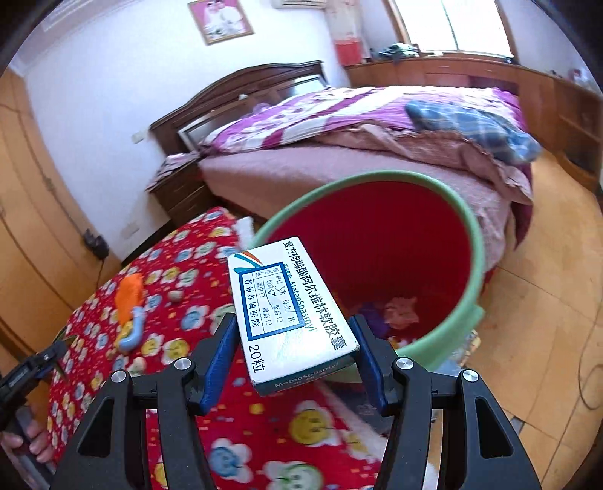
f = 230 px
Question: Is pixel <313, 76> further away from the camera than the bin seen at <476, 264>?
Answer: Yep

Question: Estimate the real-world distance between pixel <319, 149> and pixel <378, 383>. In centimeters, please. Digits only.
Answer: 88.6

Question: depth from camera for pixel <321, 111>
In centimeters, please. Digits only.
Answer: 130.0

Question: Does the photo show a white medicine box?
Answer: Yep

